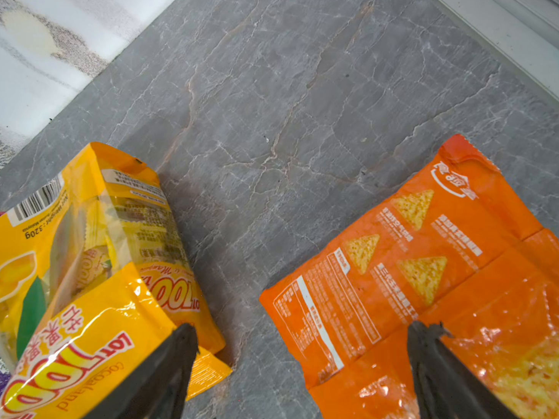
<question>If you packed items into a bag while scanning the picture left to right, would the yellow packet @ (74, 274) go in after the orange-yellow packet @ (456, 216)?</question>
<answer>No</answer>
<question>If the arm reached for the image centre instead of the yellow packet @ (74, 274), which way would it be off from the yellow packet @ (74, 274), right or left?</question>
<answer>Right</answer>
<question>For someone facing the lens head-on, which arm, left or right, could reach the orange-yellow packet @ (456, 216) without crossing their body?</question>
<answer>Left</answer>
